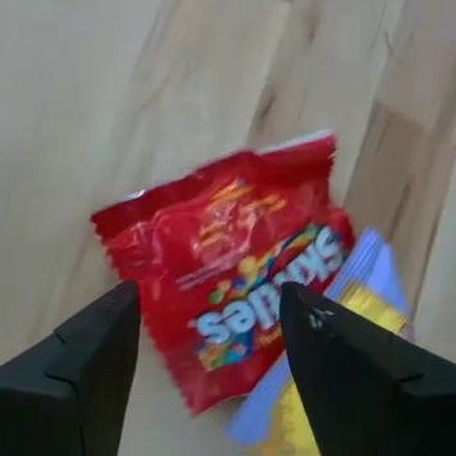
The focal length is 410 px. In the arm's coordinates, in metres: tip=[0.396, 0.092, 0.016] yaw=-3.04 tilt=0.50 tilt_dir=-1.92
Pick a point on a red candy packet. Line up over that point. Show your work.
Red candy packet: at (238, 228)
Spot straight below the gripper: (197, 298)
Offset right in the picture ≈ 0.013 m
Offset up in the picture ≈ 0.022 m
Picture right, in the arm's axes = (cos(yaw), sin(yaw)) = (cos(-3.04), sin(-3.04)) = (-0.995, -0.101)
Picture up, in the arm's axes = (-sin(yaw), cos(yaw)) = (0.101, -0.995)
Move = offset right * picture right + offset up * picture up = 0.013 * (-0.995, -0.101) + 0.022 * (0.101, -0.995) = (-0.011, -0.023) m
New position = tip + move = (0.396, 0.092) + (-0.011, -0.023) = (0.385, 0.069) m
Distance to move = sqrt((-0.011)^2 + (-0.023)^2) = 0.025 m
Lined up before moving (within 0.02 m)? 0.025 >= 0.02, so no
